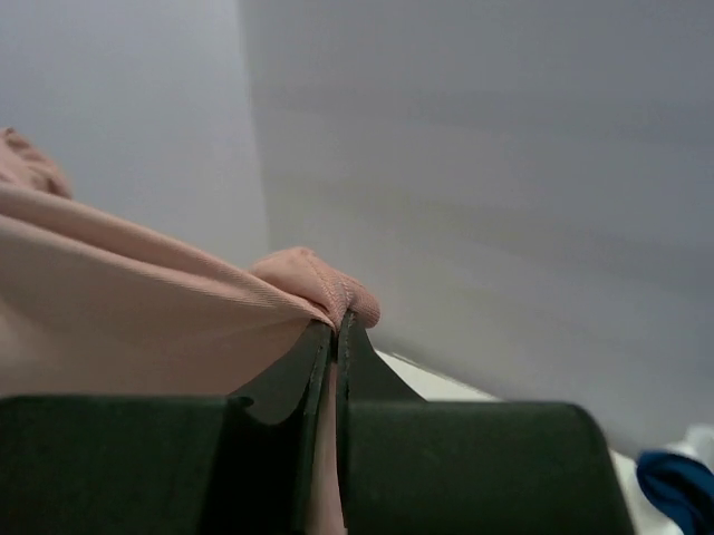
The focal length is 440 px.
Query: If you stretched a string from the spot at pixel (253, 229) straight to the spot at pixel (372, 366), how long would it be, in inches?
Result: approximately 41.4 inches
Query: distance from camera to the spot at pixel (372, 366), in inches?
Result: approximately 3.8 inches
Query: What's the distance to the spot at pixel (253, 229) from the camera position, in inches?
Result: approximately 43.5 inches
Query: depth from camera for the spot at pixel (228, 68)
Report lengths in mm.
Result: approximately 927 millimetres
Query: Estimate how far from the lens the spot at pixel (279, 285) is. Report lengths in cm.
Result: approximately 15.6 centimetres
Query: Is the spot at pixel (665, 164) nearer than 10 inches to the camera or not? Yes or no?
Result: no
